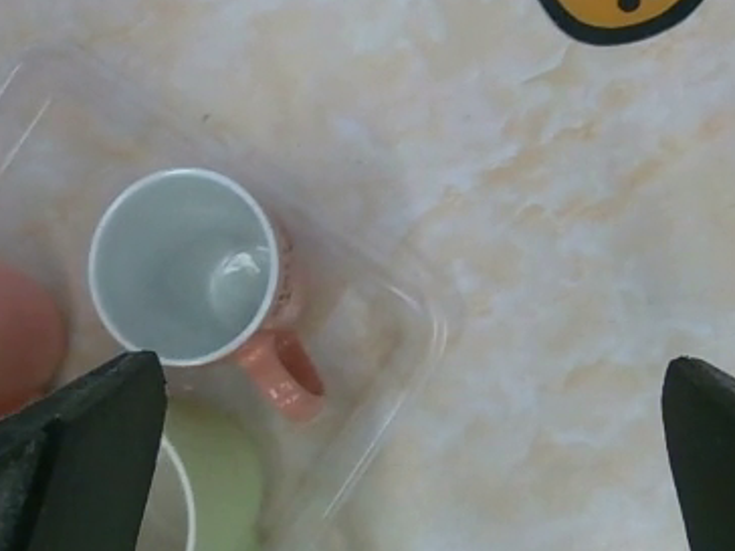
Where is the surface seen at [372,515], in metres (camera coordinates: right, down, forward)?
(0.002, 0.101, 0.366)

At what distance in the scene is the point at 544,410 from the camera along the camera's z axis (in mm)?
355

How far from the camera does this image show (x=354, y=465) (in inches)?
14.55

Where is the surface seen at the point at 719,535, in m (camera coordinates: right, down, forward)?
(0.049, 0.036, 0.119)

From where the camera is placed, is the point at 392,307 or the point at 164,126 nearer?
the point at 392,307

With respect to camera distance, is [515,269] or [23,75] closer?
[515,269]

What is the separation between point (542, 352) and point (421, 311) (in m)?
0.05

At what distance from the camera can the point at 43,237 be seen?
1.357 ft

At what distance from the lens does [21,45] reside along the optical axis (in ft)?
1.41

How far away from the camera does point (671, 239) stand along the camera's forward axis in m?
0.35

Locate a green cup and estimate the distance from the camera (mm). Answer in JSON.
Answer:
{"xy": [211, 521], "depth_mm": 292}

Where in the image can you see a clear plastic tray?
(384,332)

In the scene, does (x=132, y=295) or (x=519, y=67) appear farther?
(x=519, y=67)

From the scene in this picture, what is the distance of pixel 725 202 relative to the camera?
34.8 centimetres

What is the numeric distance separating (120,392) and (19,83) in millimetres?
342

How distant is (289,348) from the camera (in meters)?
0.35

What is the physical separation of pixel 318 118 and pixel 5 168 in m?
0.15

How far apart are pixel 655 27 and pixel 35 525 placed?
0.33 meters

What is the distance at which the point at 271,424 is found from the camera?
379mm
